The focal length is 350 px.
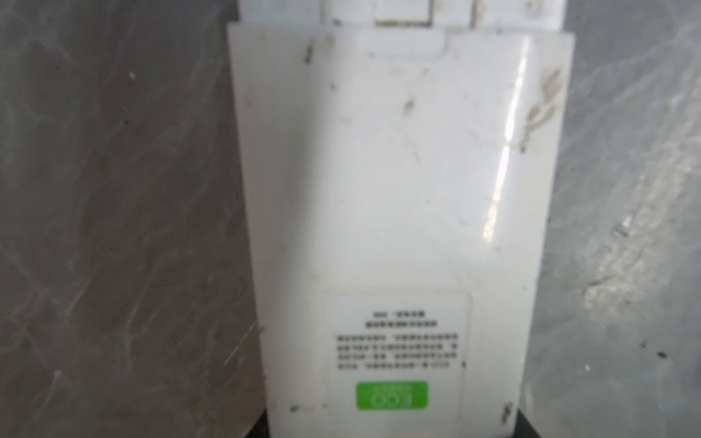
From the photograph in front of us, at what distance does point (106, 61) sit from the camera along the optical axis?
96mm

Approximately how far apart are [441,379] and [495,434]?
1.8cm

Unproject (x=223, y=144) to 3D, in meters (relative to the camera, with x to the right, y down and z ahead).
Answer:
(-0.031, -0.017, 0.093)

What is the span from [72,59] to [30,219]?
0.158 feet

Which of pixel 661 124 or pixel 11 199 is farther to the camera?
pixel 11 199

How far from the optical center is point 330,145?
0.062 metres

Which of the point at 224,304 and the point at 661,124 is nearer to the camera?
the point at 661,124

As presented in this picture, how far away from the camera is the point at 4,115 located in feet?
0.357

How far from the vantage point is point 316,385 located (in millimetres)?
74

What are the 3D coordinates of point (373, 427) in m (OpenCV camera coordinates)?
(0.005, 0.042, 0.075)

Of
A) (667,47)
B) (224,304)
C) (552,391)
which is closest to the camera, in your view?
(667,47)

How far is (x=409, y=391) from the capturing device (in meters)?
0.072

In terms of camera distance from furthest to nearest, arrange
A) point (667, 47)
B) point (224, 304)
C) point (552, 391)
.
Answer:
point (224, 304) → point (552, 391) → point (667, 47)

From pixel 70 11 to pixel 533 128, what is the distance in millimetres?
111

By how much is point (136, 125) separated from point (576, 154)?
4.23 inches

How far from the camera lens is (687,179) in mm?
66

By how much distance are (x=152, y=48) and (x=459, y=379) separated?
101mm

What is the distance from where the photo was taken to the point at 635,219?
7.0 cm

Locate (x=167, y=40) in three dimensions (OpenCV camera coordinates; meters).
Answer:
(-0.043, -0.040, 0.090)

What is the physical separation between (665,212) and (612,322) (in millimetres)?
26

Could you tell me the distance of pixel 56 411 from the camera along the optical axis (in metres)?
0.137

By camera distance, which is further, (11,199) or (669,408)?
(11,199)

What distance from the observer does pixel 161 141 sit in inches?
3.85
